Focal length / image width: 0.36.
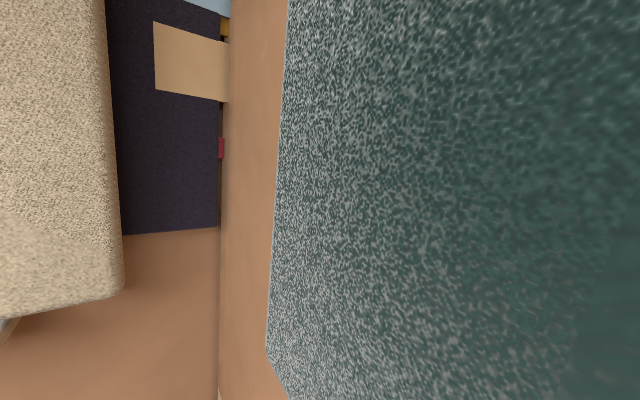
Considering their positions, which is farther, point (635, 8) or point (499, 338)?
point (499, 338)

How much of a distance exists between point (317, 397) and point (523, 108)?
37.1cm

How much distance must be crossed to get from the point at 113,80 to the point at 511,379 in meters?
1.04

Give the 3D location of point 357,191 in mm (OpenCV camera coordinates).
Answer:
(37, -8, 240)

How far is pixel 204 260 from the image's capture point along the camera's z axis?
1093 millimetres

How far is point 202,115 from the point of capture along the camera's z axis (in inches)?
34.81

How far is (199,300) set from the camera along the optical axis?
3.686 ft

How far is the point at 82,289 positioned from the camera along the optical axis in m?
0.69

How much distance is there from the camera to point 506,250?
0.14 m

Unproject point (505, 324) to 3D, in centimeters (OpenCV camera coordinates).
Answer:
(10.8, 7.2, 14.3)

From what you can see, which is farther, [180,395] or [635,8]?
[180,395]

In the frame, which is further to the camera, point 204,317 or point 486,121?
point 204,317

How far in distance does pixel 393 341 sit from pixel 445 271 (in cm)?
8.5

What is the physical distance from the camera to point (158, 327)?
41.37 inches

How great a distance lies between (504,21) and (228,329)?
123.3 cm

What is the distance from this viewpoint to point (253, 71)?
70.0 centimetres

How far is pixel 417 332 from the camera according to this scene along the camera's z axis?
191mm

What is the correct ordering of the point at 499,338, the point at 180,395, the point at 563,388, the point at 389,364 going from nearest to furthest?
the point at 563,388, the point at 499,338, the point at 389,364, the point at 180,395

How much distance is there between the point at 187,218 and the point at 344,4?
2.988 ft

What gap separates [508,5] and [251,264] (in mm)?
783

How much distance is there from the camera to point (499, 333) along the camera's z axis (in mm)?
146

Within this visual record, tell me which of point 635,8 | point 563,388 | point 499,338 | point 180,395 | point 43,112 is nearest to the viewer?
point 635,8

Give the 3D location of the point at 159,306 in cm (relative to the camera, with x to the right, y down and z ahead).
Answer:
(-67.3, 44.6, 103.3)
